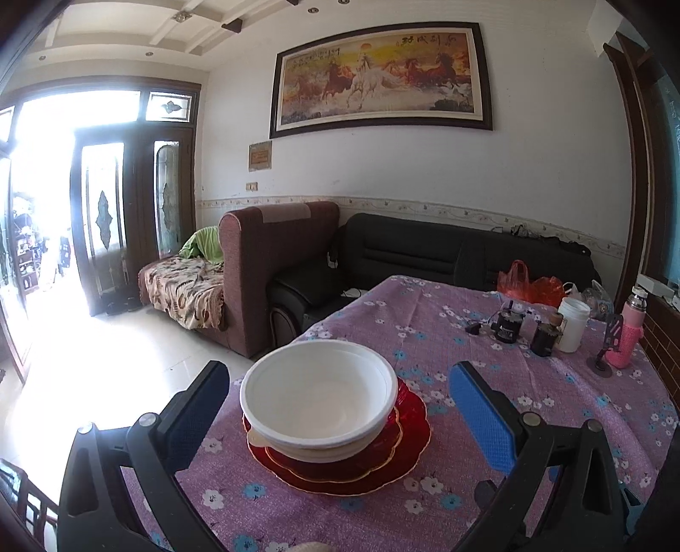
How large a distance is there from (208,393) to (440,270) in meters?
1.612

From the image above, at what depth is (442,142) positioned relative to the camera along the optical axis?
1548 millimetres

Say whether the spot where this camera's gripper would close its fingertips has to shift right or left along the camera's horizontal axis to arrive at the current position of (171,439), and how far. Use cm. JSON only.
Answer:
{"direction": "left", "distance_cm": 5.0}

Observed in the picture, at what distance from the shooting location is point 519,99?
3.746ft

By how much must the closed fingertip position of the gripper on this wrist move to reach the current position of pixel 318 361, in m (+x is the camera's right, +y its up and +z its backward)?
(-0.025, -0.055, -0.171)

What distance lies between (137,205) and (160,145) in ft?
2.569

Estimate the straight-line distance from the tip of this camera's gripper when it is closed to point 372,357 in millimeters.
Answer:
158

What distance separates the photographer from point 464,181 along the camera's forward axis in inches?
61.84

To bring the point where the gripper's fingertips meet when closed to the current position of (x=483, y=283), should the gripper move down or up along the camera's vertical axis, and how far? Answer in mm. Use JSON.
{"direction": "up", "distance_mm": 52}

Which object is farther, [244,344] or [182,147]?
[182,147]

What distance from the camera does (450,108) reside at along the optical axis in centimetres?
141.3

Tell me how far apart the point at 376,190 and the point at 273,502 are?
6.513 ft

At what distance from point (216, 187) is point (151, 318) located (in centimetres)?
169.2

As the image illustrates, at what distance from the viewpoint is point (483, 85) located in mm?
1222

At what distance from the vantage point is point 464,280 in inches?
56.43

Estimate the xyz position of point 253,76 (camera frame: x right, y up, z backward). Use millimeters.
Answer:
(-941, 2301, -2061)

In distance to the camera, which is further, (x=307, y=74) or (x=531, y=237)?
(x=307, y=74)

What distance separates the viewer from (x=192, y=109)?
239.9cm

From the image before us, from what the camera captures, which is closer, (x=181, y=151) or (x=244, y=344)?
(x=244, y=344)

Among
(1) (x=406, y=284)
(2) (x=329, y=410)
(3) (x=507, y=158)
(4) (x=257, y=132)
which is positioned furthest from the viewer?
(4) (x=257, y=132)

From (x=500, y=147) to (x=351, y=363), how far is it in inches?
72.62

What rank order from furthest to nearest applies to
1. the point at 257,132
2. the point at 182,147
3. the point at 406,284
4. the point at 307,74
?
the point at 182,147
the point at 257,132
the point at 307,74
the point at 406,284

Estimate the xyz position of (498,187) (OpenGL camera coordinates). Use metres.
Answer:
(1.089, 0.672, -1.461)

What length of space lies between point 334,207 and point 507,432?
6.799 ft

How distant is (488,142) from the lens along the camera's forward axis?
139.1 centimetres

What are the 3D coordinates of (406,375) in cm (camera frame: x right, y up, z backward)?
(11.0, -14.7, -40.1)

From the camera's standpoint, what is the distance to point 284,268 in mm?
1605
